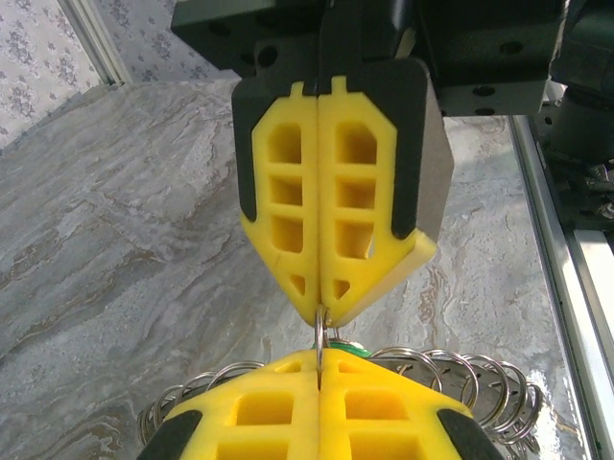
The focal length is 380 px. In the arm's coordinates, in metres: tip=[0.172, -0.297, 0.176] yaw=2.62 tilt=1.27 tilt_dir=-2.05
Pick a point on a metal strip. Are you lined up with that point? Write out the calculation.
Metal strip: pixel (582, 352)
Going straight down, the gripper lands: below the image
Gap right in the image ≈ 0.150 m
Gap up in the image ≈ 0.079 m
Image right, in the arm's axes = (cos(yaw), sin(yaw)) = (cos(2.62), sin(2.62)) = (-0.867, 0.498)
Image up, in the arm's axes = (-sin(yaw), cos(yaw)) = (-0.498, -0.867)
Move = gap right * image right + gap up * image up = 0.150 * (-0.867, 0.498) + 0.079 * (-0.498, -0.867) = (-0.169, 0.006) m
New position = tip + move = (0.172, -0.297) + (-0.169, 0.006) = (0.003, -0.291) m
Distance to move = sqrt((-0.169)^2 + 0.006^2) = 0.169 m
Lined up (within 0.02 m)? 0.169 >= 0.02, so no
